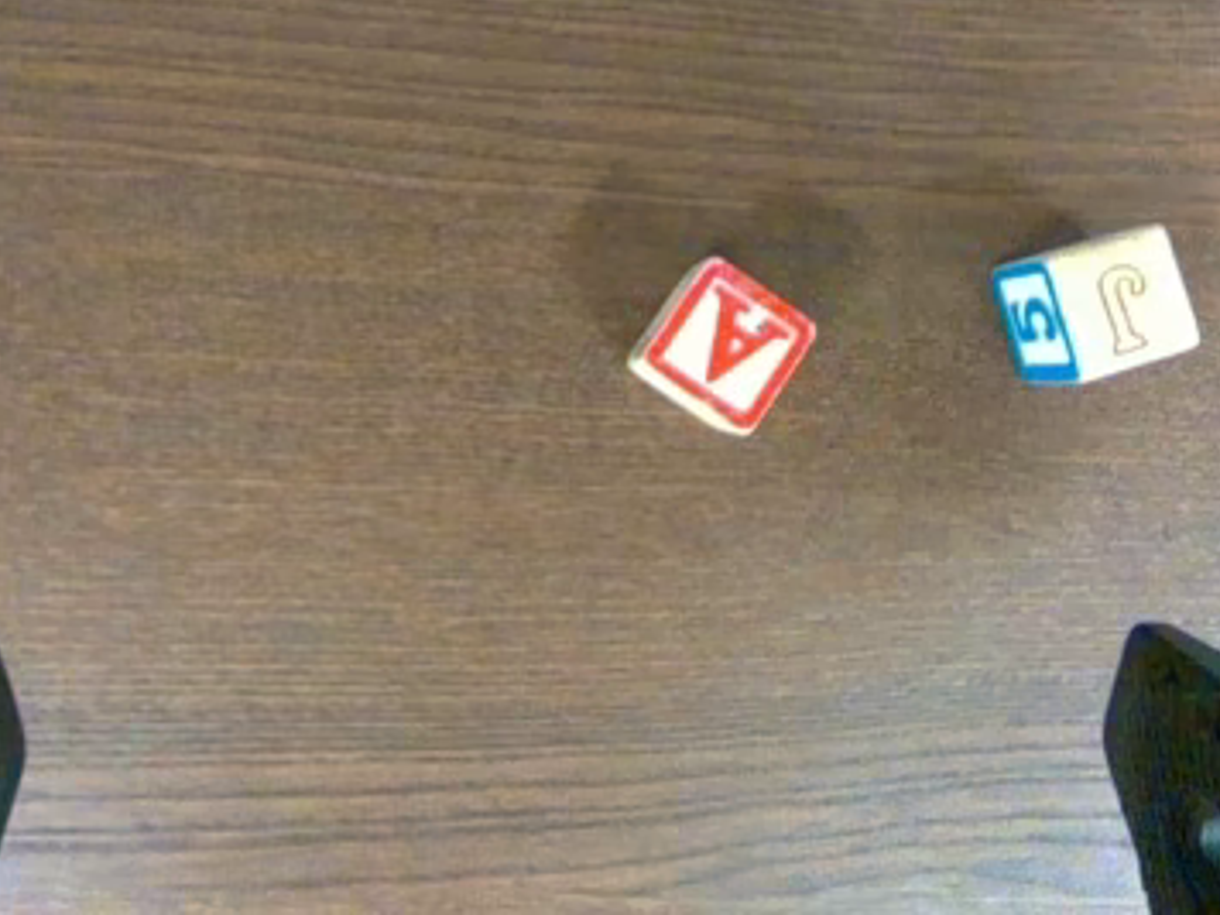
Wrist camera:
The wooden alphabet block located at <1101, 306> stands 1.3 in high.
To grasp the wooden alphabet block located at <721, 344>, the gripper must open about 1.2 in.
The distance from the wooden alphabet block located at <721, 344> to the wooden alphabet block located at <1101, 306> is 3.5 in.
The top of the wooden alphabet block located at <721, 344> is 1.2 in above the tabletop.
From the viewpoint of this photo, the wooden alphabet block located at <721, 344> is 9.8 in away.
